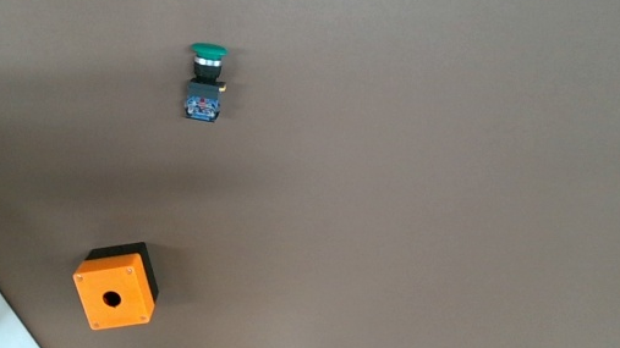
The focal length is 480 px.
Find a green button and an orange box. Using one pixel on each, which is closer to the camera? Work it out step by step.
Green button: at (207, 50), depth ≈ 48.7 cm
Orange box: at (114, 279), depth ≈ 54.0 cm
Depths: 48.7 < 54.0
Closer to the camera: green button
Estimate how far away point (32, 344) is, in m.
0.631
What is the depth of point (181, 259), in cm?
60.3
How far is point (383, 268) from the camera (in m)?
0.614
